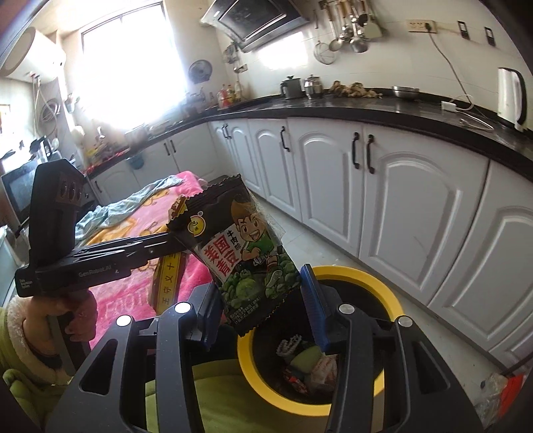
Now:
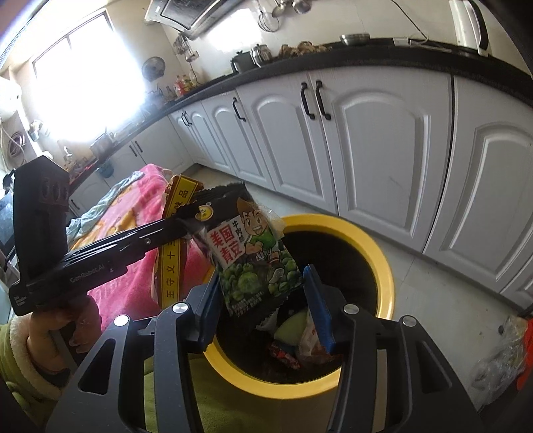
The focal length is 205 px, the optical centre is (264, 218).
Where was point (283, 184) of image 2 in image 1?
[312, 218]
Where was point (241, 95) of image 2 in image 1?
[291, 126]
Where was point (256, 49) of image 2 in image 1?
[309, 80]
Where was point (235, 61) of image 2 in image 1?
[285, 85]
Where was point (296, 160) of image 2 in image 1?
[330, 200]
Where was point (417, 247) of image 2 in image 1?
[423, 301]
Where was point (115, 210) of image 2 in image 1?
[148, 212]
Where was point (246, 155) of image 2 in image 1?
[281, 182]
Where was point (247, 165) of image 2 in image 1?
[279, 191]
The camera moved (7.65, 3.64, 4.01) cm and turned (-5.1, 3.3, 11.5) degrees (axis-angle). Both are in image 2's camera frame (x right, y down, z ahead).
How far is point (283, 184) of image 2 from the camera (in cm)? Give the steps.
Match in image 1: (312, 218)
Lens distortion: small
Without the rotation = (312, 218) rotated by (5.1, -3.3, -11.5) degrees = (297, 192)
Disparity in x = 297 - 283 = 14 px
Pixels from centre = 297 - 264 = 33 px
Depth = (focal length * move right - pixels from centre * move ahead) / disparity = (205 * 7.65 - 33 * 4.01) / 14 = (1568.25 - 132.33) / 14 = 1435.92 / 14 = 102.6 cm
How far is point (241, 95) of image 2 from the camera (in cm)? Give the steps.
Match in image 1: (291, 126)
Lens distortion: too large to triangulate
Depth by eye ≈ 74.9 cm
